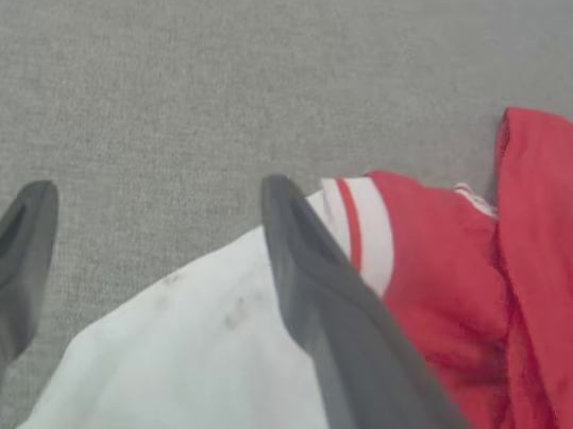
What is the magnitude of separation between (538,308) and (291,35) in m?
0.178

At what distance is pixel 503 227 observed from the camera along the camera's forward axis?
216mm

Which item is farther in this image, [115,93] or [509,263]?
[115,93]

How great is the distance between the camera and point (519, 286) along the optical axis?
0.193 m

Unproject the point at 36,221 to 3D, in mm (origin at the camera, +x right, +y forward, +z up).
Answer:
(-42, 83, -2)

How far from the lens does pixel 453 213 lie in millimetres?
213

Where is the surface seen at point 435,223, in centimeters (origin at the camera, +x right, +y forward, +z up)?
(5.1, 19.9, -0.3)

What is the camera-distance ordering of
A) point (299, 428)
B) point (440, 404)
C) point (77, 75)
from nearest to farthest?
point (440, 404), point (299, 428), point (77, 75)

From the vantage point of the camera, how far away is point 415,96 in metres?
0.283

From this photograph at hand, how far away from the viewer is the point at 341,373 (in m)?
0.074

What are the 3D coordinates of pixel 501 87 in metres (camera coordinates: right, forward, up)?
(0.118, 0.310, 0.071)

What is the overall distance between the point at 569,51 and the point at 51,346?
35.3 cm

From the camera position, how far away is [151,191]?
0.670 ft

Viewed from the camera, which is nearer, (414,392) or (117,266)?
(414,392)

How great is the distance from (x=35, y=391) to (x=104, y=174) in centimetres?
8.4

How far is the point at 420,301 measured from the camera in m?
0.192

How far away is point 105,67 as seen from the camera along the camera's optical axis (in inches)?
9.15

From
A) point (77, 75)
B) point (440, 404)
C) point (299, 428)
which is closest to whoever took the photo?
point (440, 404)

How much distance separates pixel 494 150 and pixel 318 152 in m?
0.094

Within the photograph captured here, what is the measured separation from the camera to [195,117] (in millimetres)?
231

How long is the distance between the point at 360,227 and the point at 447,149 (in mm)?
100

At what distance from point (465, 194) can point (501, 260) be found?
0.046 meters

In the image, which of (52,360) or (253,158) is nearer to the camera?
(52,360)
